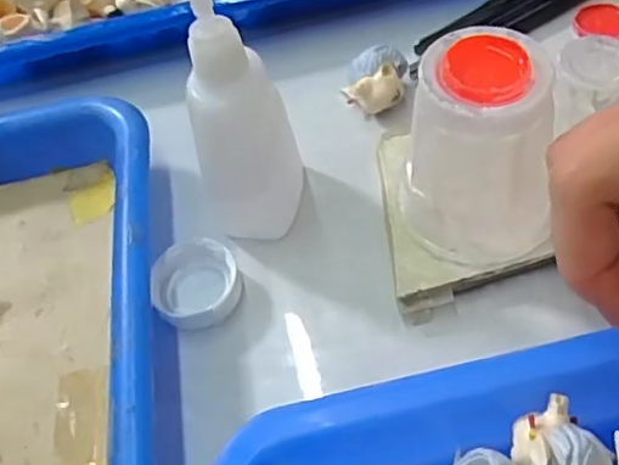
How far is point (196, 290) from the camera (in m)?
0.24
